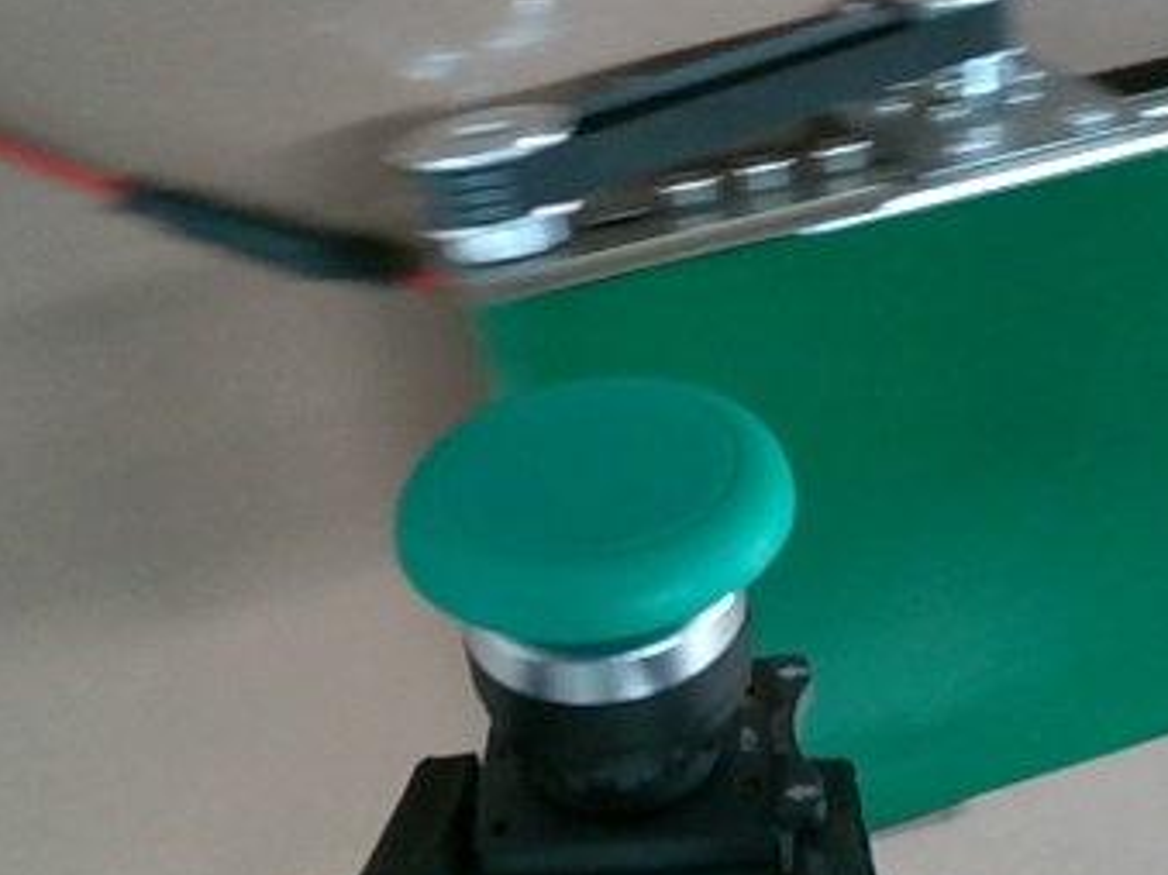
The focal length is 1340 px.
Give your best guess for how wide the green button is. [inches] Reply in plain English. 1.5 inches or so.
